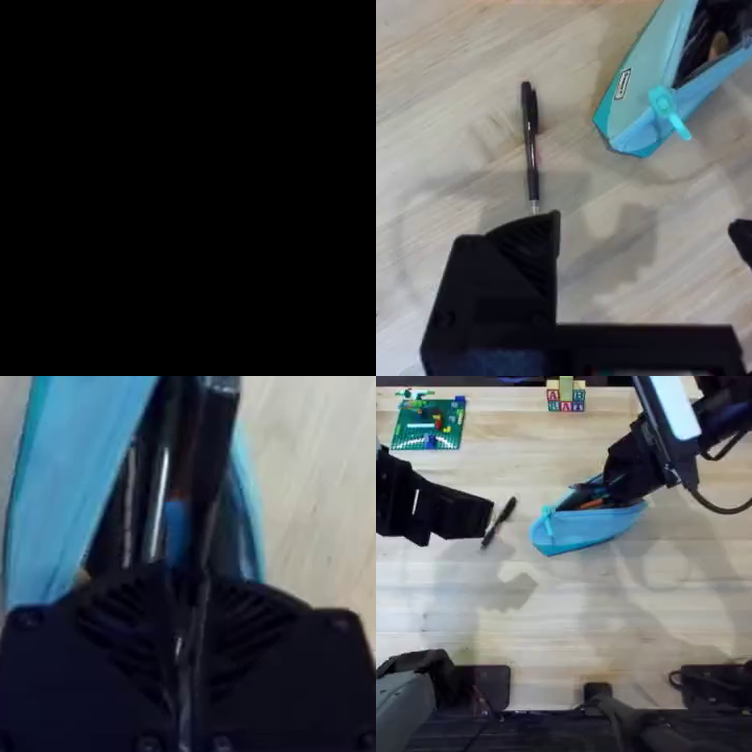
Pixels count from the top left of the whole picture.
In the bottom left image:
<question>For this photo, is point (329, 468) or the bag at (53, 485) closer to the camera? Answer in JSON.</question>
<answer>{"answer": "bag at (53, 485)"}</answer>
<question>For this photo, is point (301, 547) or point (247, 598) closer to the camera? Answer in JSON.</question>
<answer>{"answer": "point (247, 598)"}</answer>
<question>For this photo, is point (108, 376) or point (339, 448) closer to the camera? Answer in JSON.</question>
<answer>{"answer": "point (108, 376)"}</answer>
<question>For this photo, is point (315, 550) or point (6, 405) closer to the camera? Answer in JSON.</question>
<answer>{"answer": "point (6, 405)"}</answer>
